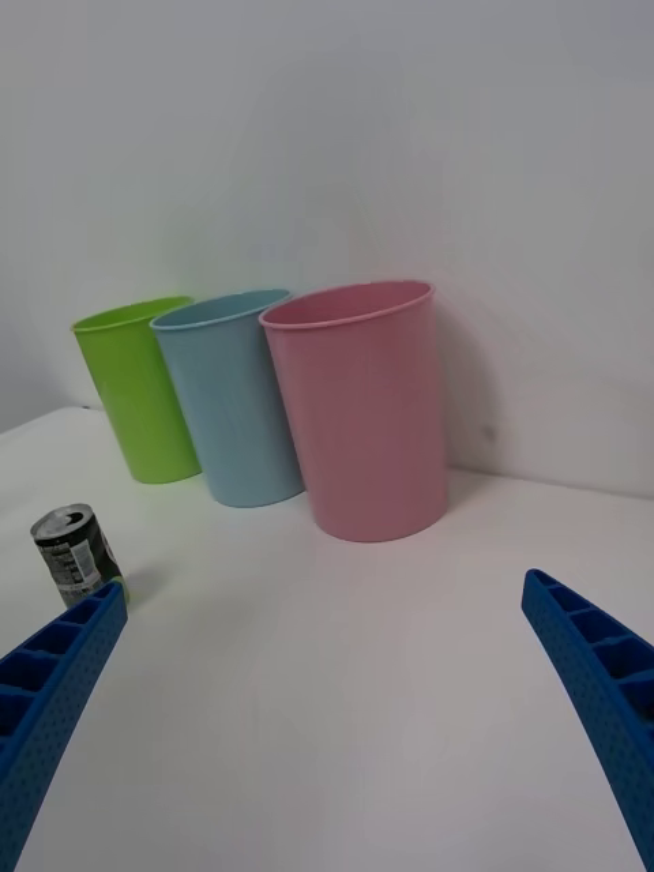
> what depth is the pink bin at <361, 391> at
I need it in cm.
Approx. 45.5 centimetres
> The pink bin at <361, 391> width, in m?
Approx. 0.144 metres
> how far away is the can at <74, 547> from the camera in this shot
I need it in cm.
Approx. 45.0 centimetres
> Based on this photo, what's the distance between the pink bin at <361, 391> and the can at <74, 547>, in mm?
Approx. 276 millimetres
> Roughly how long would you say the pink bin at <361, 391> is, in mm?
Approx. 263 millimetres
